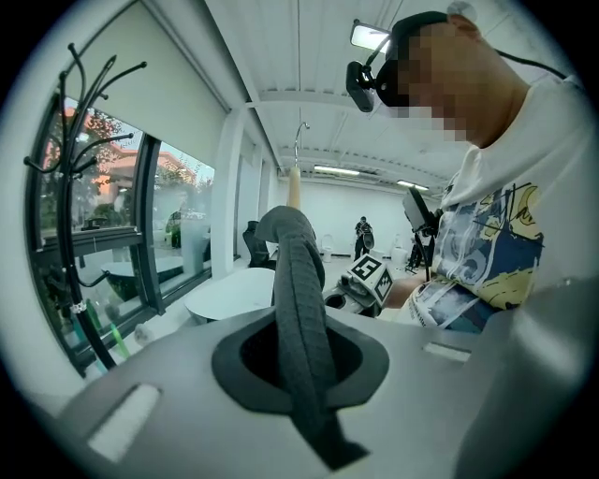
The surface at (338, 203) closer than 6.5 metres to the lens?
yes
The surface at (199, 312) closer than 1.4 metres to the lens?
yes
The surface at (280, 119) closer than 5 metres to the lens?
yes
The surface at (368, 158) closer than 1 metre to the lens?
no
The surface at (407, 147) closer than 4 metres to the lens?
yes
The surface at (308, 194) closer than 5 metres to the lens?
yes
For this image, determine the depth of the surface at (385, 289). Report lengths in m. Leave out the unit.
0.26
